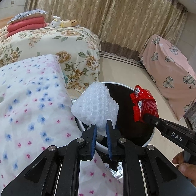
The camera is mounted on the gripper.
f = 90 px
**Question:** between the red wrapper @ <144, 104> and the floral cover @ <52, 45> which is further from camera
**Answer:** floral cover

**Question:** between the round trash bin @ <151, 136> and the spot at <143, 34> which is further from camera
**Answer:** spot at <143, 34>

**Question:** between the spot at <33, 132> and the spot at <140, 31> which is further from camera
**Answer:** spot at <140, 31>

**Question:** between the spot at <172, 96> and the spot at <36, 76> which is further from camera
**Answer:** spot at <172, 96>

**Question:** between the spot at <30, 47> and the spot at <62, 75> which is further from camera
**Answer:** spot at <30, 47>

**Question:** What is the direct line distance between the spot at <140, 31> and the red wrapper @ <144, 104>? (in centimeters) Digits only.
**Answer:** 198.6

